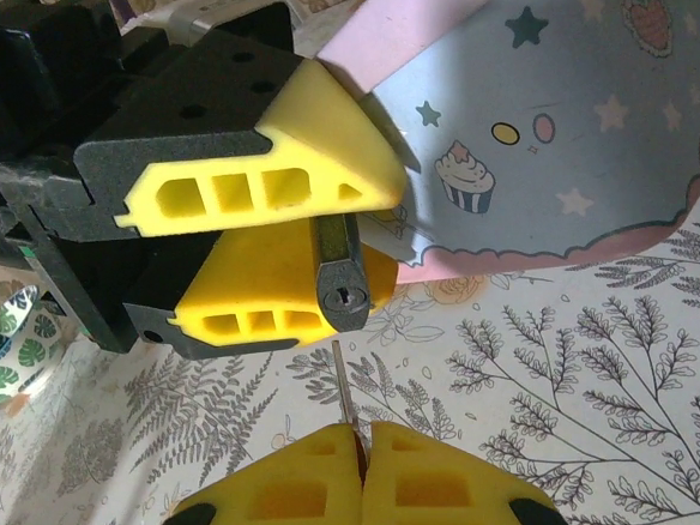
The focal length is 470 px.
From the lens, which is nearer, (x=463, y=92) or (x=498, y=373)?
(x=463, y=92)

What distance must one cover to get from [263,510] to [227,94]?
0.272 feet

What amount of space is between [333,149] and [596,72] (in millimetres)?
53

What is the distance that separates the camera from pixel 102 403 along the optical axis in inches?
13.64

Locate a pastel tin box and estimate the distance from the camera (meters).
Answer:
[543,127], 0.095 meters

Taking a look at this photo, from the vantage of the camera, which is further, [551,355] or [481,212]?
[551,355]

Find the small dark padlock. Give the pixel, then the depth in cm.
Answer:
[342, 281], 11.1 cm

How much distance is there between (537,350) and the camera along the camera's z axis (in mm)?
179

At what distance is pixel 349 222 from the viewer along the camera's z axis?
0.12 metres

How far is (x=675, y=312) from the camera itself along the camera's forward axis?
0.16m

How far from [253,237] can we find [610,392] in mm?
129

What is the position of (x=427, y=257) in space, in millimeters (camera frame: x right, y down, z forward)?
(22, -2, 136)

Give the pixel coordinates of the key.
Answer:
(345, 391)

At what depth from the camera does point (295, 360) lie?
0.26 meters

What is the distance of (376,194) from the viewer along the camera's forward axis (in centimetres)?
10.9

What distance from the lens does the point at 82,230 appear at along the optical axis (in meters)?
0.11

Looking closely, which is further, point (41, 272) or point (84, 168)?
point (41, 272)

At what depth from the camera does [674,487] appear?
0.13 m

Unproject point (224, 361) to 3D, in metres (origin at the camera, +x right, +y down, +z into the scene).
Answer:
(-0.078, 0.062, 0.291)

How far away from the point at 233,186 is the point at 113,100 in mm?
41
